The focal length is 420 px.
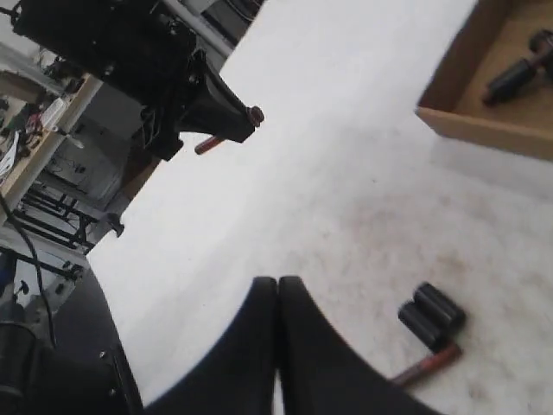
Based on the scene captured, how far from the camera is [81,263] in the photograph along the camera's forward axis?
2.21 meters

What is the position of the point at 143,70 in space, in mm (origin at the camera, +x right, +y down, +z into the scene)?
(-96, -84, 304)

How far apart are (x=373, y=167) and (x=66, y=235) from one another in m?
2.83

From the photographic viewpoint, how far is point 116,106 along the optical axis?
307.1 centimetres

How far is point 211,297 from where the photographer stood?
19.56 inches

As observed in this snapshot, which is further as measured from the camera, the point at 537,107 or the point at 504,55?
the point at 504,55

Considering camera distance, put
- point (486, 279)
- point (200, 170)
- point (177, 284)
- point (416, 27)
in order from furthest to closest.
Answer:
1. point (200, 170)
2. point (177, 284)
3. point (416, 27)
4. point (486, 279)

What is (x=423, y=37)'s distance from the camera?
46.4cm

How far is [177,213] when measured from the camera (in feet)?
2.15

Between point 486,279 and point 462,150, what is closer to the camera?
point 486,279

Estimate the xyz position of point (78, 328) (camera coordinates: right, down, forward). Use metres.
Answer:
(-0.322, 0.226, 0.690)

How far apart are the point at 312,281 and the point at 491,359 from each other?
0.554 feet

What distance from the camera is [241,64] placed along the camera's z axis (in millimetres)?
758

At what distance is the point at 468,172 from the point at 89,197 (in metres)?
3.14

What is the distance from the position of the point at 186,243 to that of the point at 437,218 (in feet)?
1.18

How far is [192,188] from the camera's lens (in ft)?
2.17

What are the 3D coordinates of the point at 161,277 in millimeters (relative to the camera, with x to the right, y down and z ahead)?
(-162, 125, 594)

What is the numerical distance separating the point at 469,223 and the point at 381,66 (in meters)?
0.23

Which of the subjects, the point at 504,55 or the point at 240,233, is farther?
the point at 240,233

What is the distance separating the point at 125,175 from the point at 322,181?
6.691ft

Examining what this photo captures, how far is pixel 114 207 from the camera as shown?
289.4 cm

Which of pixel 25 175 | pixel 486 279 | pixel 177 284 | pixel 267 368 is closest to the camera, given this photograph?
pixel 267 368

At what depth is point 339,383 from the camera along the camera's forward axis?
0.223 ft
